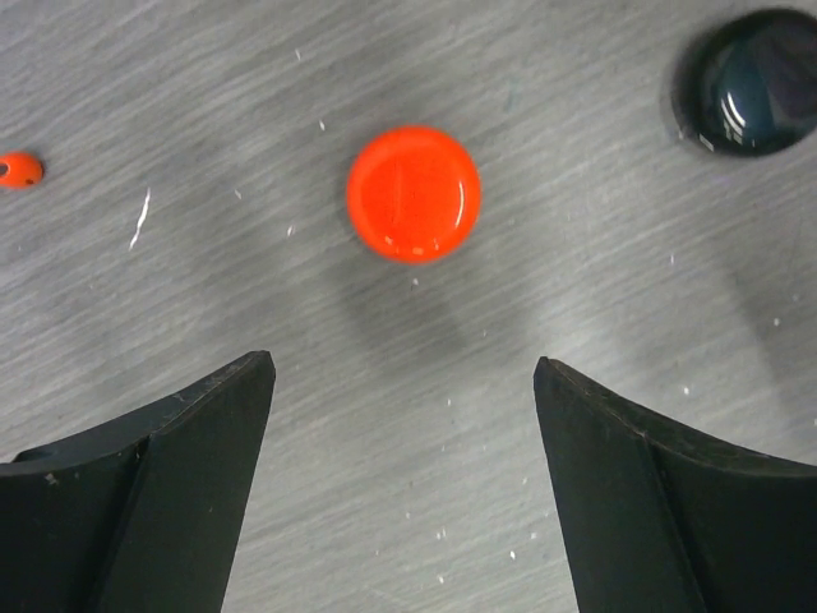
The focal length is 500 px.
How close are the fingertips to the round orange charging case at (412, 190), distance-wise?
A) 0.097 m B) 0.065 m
B)
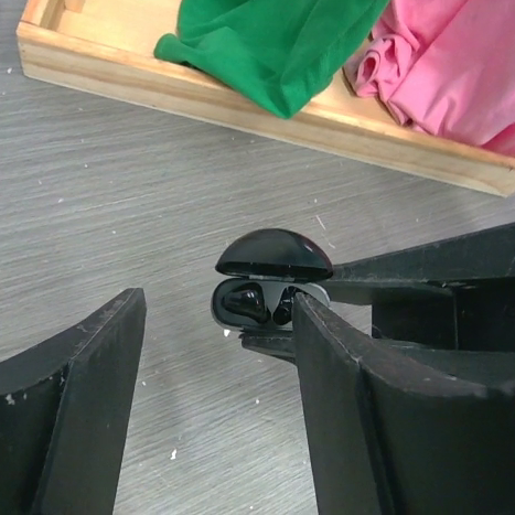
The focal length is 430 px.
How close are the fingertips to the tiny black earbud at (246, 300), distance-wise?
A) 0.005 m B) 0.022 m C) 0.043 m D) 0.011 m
B)
